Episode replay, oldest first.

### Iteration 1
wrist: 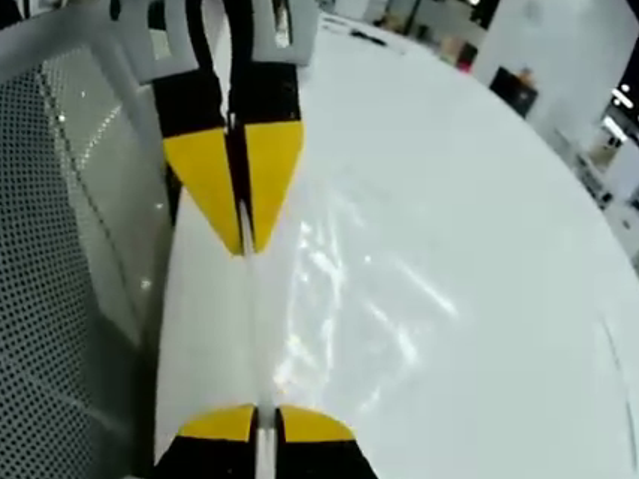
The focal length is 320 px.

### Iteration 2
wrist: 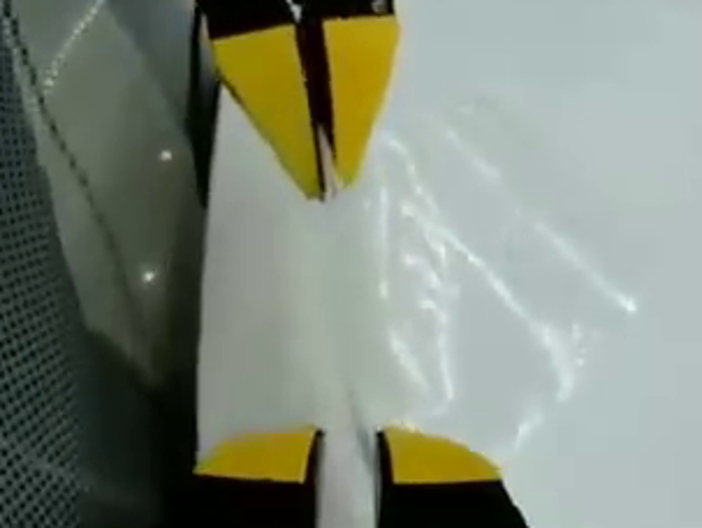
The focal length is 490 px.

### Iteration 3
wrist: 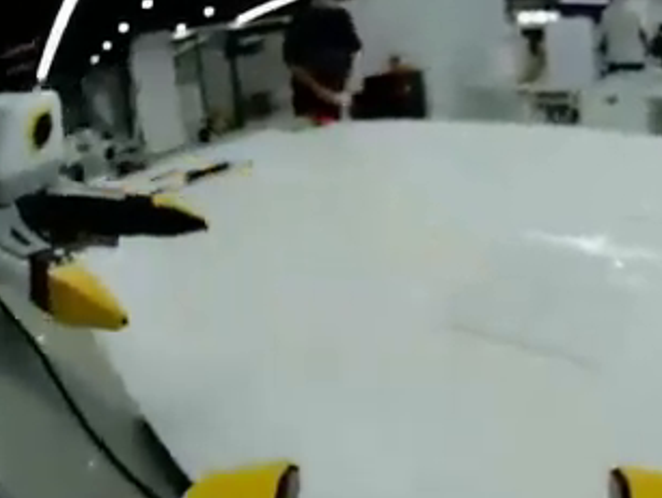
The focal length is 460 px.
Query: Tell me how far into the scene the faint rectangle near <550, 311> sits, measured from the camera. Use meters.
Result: Looks like 0.376 m.
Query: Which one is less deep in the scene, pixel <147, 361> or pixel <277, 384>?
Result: Going with pixel <277, 384>.
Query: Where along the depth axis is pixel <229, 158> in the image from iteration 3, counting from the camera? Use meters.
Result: 1.452 m.
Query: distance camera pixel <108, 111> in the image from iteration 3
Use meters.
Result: Depth: 4.865 m.
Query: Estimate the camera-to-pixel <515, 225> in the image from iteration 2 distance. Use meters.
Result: 0.251 m, roughly.
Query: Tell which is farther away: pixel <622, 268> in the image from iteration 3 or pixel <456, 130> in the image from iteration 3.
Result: Pixel <456, 130> in the image from iteration 3 is deeper.
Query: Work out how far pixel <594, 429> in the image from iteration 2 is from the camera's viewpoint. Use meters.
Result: Pixel <594, 429> in the image from iteration 2 sits about 0.192 m away.
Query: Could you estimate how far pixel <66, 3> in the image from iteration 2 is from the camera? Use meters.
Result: 0.175 m from the camera.
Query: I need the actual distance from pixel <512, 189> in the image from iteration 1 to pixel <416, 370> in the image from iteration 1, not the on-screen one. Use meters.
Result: About 0.423 m.
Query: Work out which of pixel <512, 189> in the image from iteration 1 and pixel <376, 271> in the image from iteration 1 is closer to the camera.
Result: That would be pixel <376, 271> in the image from iteration 1.
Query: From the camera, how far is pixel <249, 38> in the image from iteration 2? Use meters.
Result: About 0.115 m.
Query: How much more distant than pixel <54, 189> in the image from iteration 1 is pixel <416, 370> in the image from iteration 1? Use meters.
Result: About 0.060 m.
